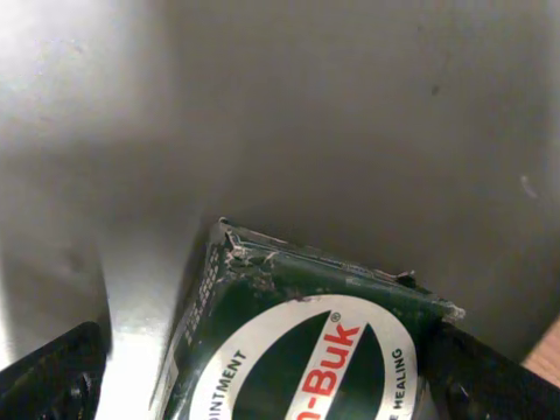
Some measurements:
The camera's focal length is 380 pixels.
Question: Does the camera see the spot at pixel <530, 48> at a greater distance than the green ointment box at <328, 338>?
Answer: Yes

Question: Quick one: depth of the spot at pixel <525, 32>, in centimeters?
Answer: Close to 10.2 centimeters.

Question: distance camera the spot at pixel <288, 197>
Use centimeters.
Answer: 9.6 centimeters.

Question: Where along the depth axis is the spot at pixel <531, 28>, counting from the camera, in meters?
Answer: Estimated at 0.102 meters.

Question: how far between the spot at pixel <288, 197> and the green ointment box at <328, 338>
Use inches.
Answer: 1.4 inches or so.

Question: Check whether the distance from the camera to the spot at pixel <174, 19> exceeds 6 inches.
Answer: No

